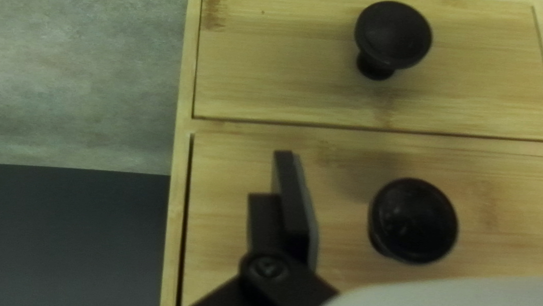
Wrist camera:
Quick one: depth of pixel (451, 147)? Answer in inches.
About 8.7 in.

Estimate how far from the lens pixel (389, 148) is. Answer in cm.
Roughly 21.5 cm.

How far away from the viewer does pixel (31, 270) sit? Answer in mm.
The camera is 493 mm from pixel (31, 270).

